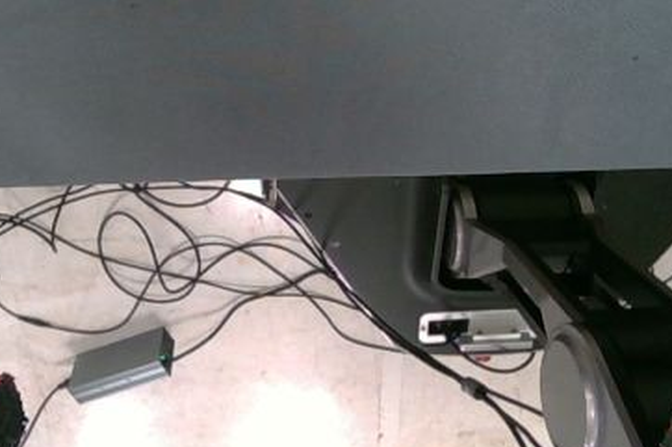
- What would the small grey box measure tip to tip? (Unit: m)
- 0.2 m.
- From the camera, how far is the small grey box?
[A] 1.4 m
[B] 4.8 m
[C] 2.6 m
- A
